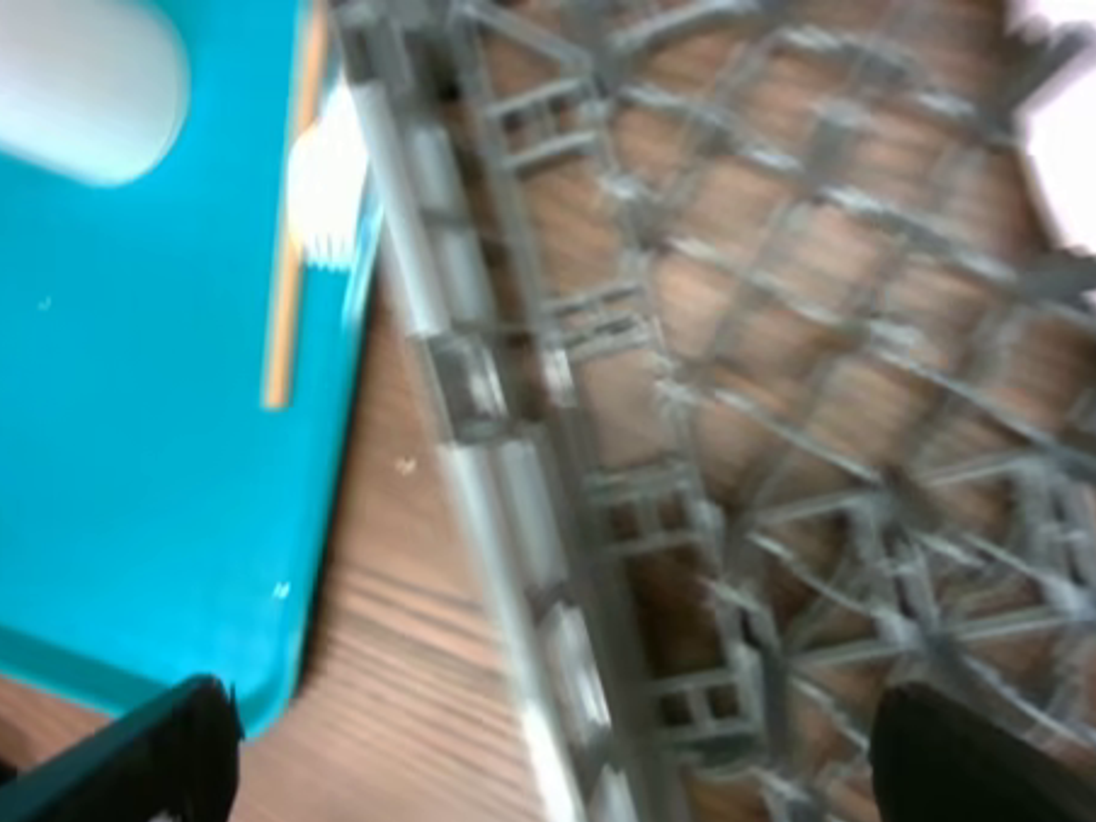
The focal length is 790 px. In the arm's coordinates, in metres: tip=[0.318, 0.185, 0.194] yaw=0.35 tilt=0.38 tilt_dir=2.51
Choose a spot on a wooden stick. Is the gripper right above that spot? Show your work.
Wooden stick: pixel (287, 265)
Where the gripper would land: (673, 466)
Gap right in the image ≈ -0.158 m
Gap up in the image ≈ 0.076 m
Image right, in the arm's axes = (cos(yaw), sin(yaw)) = (cos(0.35), sin(0.35)) = (0.939, 0.343)
Image up, in the arm's axes = (-sin(yaw), cos(yaw)) = (-0.343, 0.939)
Move = gap right × image right + gap up × image up = -0.158 × (0.939, 0.343) + 0.076 × (-0.343, 0.939) = (-0.174, 0.017) m
New position = tip + move = (0.318, 0.185) + (-0.174, 0.017) = (0.144, 0.202) m
Distance to move = √((-0.174)² + 0.017²) = 0.175 m
Lined up (within 0.02 m)? 0.175 ≥ 0.02, so no
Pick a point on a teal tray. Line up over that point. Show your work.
Teal tray: pixel (30, 311)
Where the gripper would land: (673, 466)
Gap right in the image ≈ -0.294 m
Gap up in the image ≈ 0.058 m
Image right, in the arm's axes = (cos(yaw), sin(yaw)) = (cos(0.35), sin(0.35)) = (0.939, 0.343)
Image up, in the arm's axes = (-sin(yaw), cos(yaw)) = (-0.343, 0.939)
Move = gap right × image right + gap up × image up = -0.294 × (0.939, 0.343) + 0.058 × (-0.343, 0.939) = (-0.296, -0.046) m
New position = tip + move = (0.318, 0.185) + (-0.296, -0.046) = (0.022, 0.139) m
Distance to move = √((-0.296)² + (-0.046)²) = 0.300 m
Lined up to begin with (within 0.02 m)? 0.300 ≥ 0.02, so no
